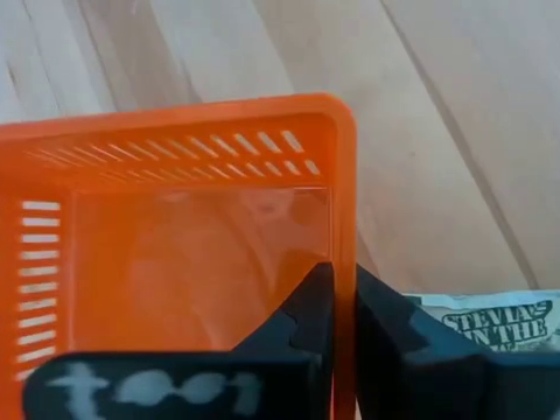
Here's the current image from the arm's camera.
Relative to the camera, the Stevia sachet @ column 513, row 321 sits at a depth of 111 mm.
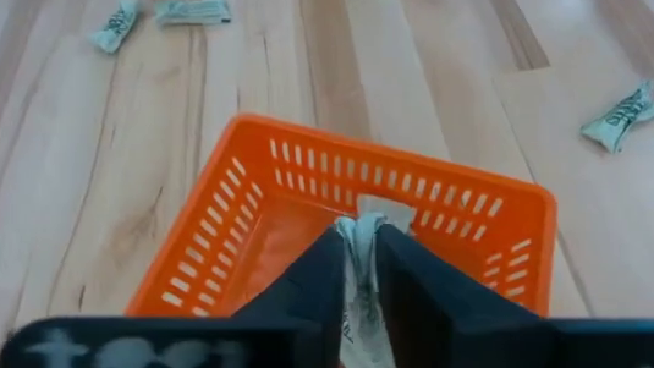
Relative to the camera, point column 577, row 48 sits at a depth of 277 mm.
